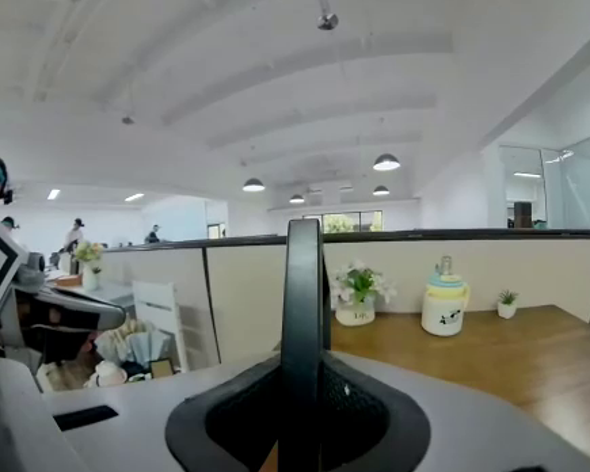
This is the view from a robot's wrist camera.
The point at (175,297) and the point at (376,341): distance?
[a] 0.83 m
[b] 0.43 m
a
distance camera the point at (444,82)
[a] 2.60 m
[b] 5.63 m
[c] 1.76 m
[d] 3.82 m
a
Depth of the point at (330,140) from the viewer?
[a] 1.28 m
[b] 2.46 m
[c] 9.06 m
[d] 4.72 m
d
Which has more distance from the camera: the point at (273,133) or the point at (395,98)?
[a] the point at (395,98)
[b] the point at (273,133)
b
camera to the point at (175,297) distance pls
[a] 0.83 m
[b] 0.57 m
a
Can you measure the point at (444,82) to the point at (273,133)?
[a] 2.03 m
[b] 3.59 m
b
